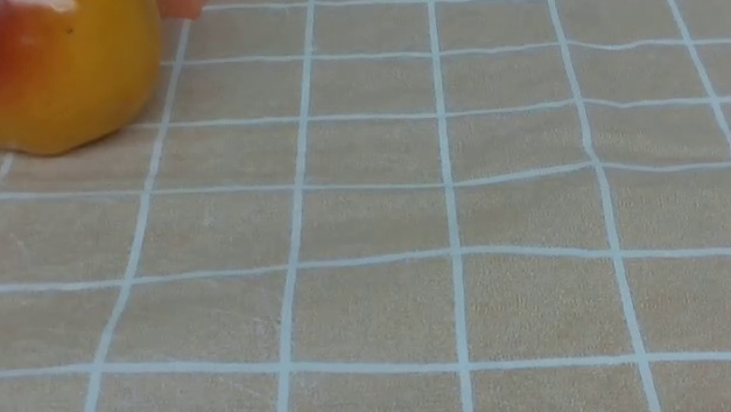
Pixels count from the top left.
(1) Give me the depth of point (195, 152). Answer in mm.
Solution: I'd estimate 363 mm.
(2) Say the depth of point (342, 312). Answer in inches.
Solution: Somewhere near 11.8 in.
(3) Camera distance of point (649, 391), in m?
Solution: Depth: 0.274 m.
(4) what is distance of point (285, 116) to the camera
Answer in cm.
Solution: 37.8 cm or so.
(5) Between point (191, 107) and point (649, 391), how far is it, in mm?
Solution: 194 mm or so.
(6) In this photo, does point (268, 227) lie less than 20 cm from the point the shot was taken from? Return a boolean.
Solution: false
